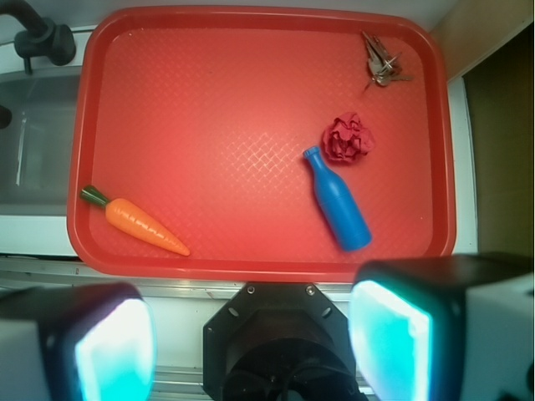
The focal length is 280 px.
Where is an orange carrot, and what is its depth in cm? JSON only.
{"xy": [138, 224], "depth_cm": 28.4}
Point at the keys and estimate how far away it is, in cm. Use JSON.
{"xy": [382, 61], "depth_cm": 31.1}
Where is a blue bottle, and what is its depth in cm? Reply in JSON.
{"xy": [338, 201], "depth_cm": 27.9}
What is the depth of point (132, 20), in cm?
31.2
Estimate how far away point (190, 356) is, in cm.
29.0
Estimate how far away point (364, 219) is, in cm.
30.0
